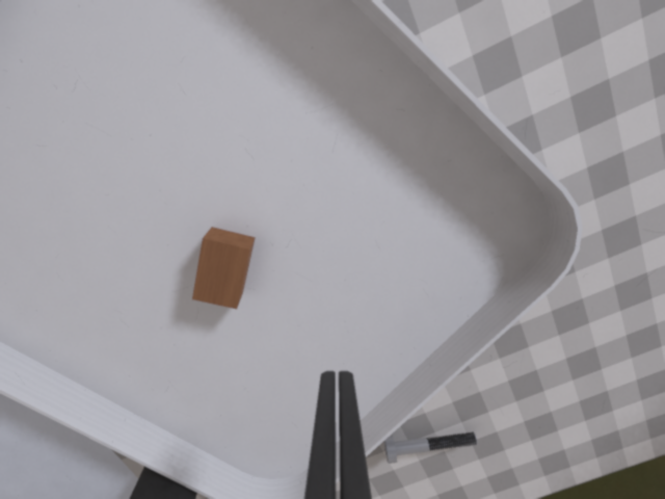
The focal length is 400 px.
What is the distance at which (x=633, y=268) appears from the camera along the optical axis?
0.700 feet

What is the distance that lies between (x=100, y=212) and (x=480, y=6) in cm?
19.3

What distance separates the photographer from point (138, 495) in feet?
0.714

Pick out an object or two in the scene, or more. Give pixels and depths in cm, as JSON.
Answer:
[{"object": "bolt", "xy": [426, 444], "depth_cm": 24.0}, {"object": "block", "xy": [222, 267], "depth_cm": 18.4}, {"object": "tray", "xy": [277, 158], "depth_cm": 18.3}]

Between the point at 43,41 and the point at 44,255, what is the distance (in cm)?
9.7

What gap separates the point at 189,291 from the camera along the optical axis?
20.6 cm

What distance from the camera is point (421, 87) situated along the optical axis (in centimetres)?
17.4

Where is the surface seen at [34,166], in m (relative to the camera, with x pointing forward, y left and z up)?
(0.181, 0.135, 0.038)

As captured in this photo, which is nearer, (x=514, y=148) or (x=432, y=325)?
(x=514, y=148)

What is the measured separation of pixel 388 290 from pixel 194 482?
15.5 centimetres

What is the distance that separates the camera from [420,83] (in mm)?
174

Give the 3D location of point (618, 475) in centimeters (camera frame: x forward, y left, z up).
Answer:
(46.7, -33.7, -26.6)

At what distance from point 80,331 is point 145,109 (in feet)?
0.405

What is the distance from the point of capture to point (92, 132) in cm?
17.6

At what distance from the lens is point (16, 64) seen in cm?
16.6

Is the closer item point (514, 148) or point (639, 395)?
point (514, 148)

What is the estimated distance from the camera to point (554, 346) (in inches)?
9.06
